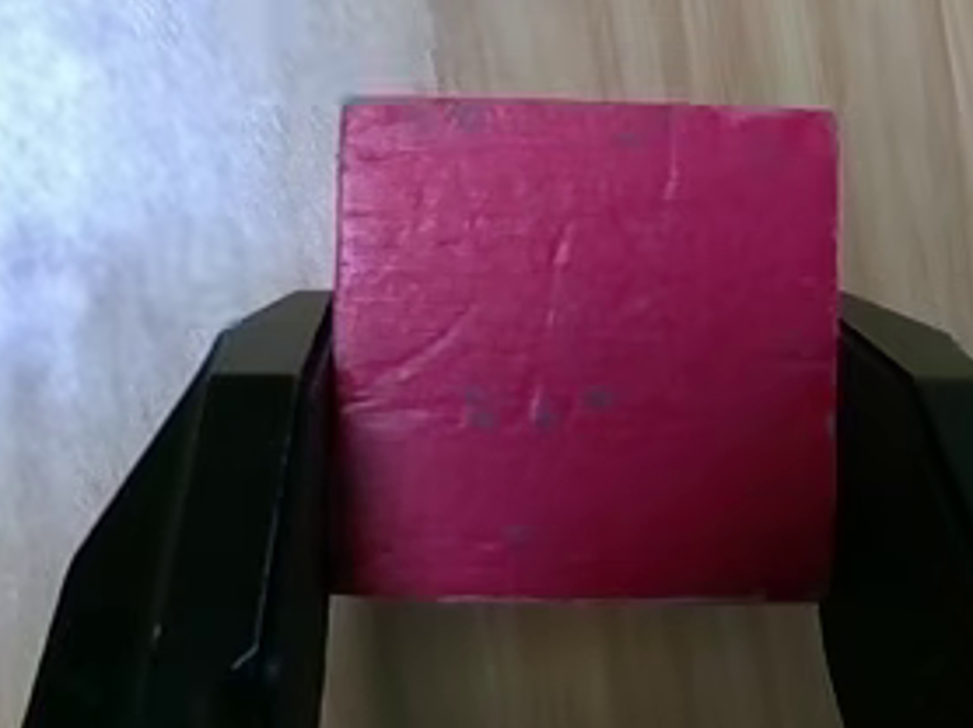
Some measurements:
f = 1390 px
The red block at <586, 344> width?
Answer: 4.3 cm
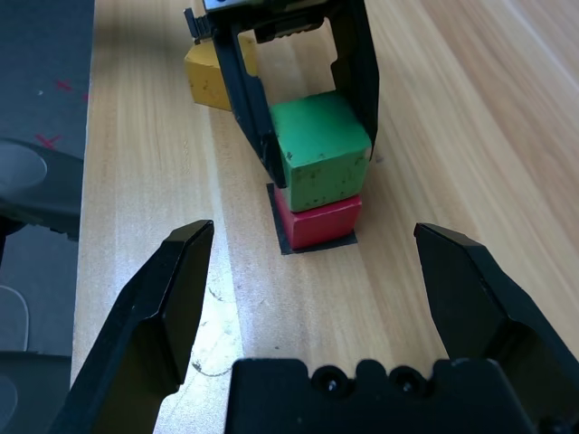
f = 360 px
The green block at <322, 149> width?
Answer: 4.3 cm
